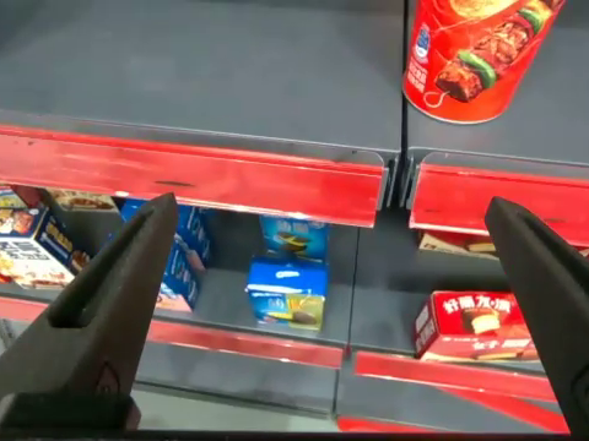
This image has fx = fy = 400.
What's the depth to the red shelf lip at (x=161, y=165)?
Close to 24.7 centimetres.
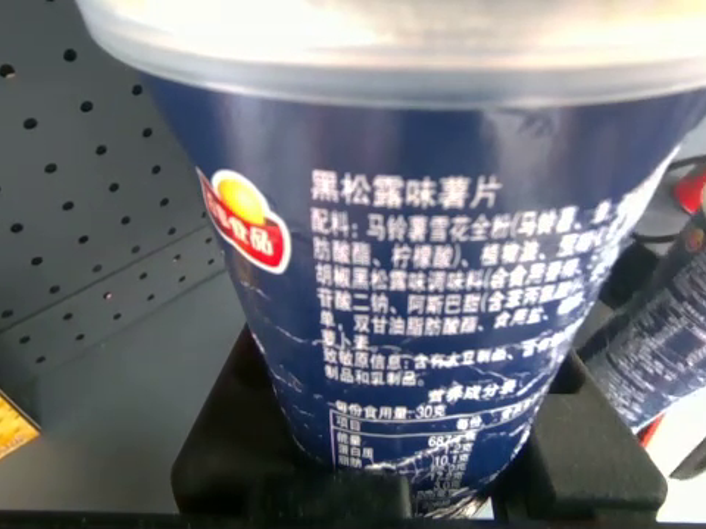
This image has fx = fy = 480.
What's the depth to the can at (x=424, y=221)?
Close to 4.2 centimetres.
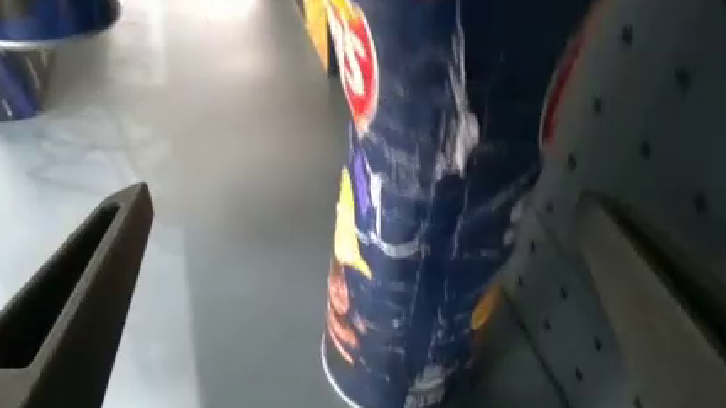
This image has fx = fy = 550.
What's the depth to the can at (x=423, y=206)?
Close to 13.7 centimetres.
